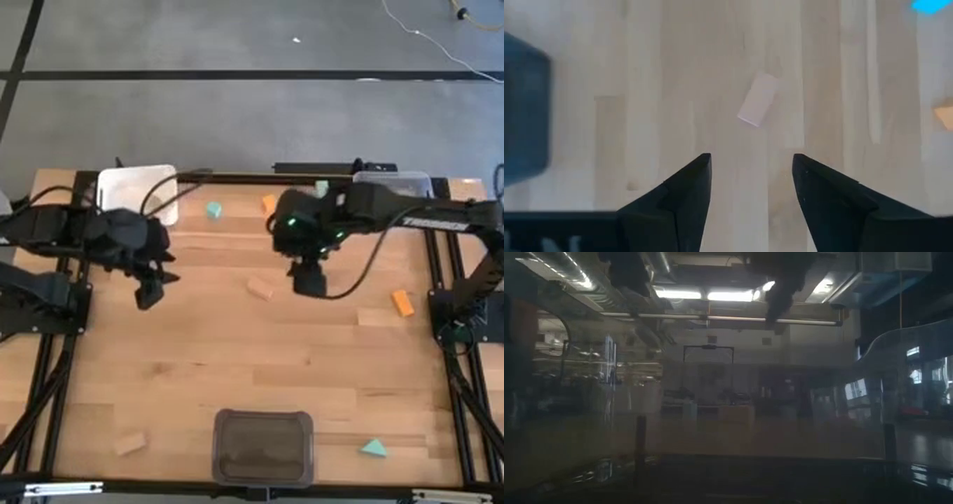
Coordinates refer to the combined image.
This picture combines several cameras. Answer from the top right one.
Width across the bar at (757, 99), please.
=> 3.3 centimeters
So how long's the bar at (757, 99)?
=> 6.9 centimeters
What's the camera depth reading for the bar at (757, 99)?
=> 29.3 centimeters
